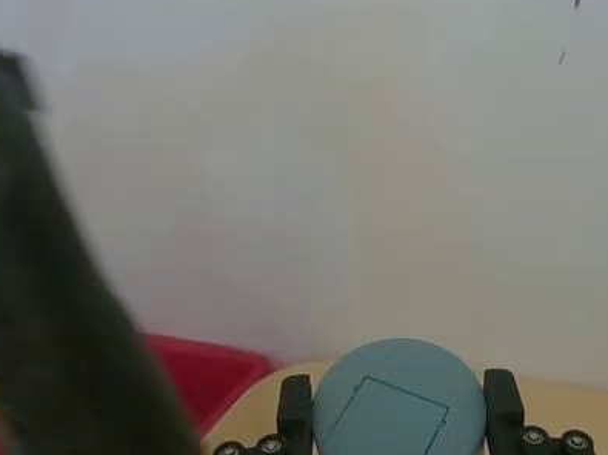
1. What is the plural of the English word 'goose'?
Geese
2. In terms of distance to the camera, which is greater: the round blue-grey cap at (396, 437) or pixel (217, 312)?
pixel (217, 312)
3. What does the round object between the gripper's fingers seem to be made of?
It seems to be made of plastic.
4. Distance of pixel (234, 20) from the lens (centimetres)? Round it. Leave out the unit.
37
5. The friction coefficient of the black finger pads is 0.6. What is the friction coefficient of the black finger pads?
0.6
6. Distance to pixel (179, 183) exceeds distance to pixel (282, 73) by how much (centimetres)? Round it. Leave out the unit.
8
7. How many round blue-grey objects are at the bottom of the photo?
One
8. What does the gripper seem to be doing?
Gripping a round object
